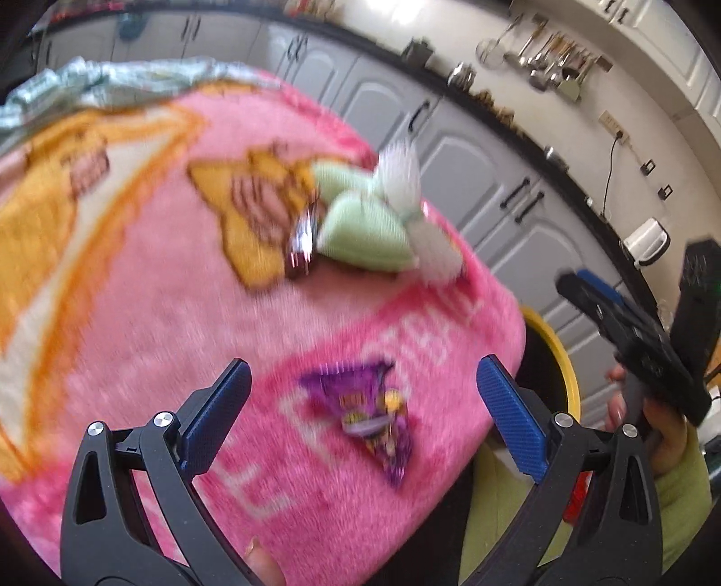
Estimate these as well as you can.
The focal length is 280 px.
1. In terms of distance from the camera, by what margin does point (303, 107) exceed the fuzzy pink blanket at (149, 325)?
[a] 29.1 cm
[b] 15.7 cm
a
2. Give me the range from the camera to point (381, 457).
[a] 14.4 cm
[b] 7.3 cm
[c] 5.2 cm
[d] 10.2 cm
a
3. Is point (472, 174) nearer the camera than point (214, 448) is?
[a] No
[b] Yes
a
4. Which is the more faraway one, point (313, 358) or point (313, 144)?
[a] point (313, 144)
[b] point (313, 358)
a
